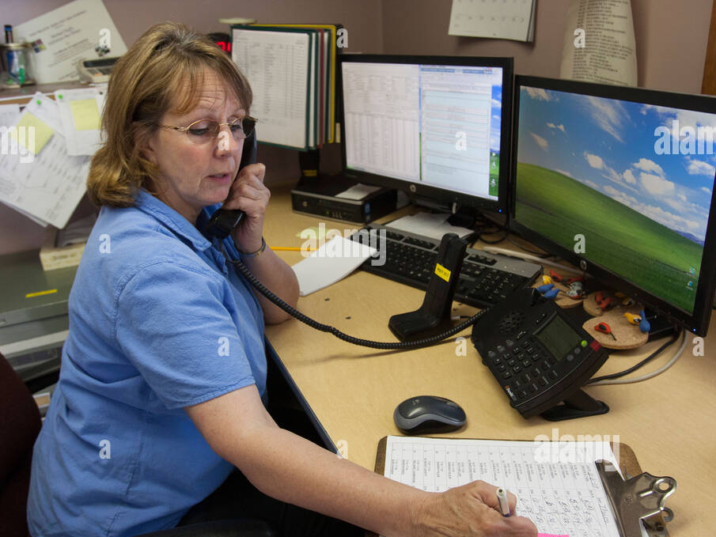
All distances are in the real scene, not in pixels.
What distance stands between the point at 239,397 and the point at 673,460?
0.60 m

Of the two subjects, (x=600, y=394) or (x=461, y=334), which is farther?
(x=461, y=334)

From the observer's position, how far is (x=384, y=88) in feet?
5.33

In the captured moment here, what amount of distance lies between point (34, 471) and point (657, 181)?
1135 millimetres

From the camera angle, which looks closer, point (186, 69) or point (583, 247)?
point (186, 69)

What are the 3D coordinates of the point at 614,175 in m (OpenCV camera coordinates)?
(0.45, -0.16, 1.08)

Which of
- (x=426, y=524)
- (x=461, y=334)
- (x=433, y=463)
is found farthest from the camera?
(x=461, y=334)

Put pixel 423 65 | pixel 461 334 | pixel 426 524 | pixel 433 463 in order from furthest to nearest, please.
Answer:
pixel 423 65 > pixel 461 334 > pixel 433 463 > pixel 426 524

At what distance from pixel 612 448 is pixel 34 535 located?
36.5 inches

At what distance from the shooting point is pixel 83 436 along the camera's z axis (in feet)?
3.10

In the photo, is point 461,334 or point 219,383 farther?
point 461,334

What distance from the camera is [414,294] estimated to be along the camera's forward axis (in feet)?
4.38

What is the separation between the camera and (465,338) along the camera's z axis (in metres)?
1.16

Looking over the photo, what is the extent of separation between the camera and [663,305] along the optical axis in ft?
3.33

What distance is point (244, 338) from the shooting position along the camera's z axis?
99 cm

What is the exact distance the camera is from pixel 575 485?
0.79 m

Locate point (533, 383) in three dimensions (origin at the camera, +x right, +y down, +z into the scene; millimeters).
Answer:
(266, 176, 919)

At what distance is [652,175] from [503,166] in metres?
0.43

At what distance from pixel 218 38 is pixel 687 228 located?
1.41m

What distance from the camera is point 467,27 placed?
1.79m

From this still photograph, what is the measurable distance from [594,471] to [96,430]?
745 mm

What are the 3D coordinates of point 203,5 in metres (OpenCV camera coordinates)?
(-0.50, -0.86, 1.98)

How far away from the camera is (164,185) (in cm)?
102
